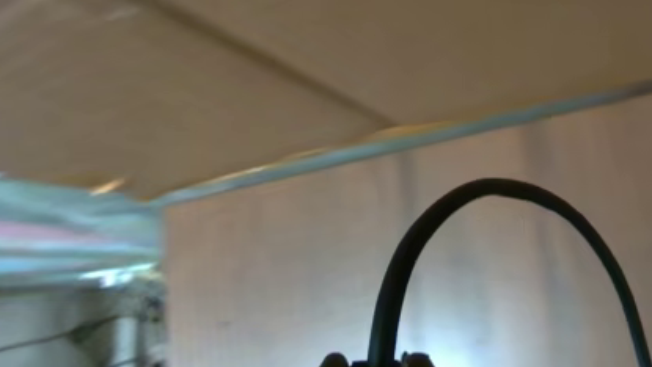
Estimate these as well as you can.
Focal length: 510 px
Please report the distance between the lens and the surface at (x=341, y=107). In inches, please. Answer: 9.2 in
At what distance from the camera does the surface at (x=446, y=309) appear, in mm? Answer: 250 mm
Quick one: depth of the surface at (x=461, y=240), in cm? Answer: 25.2 cm
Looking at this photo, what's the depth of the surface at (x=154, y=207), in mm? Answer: 392 mm
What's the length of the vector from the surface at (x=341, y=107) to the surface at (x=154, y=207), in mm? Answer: 213 mm
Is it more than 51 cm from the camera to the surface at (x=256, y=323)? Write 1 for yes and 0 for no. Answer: 0
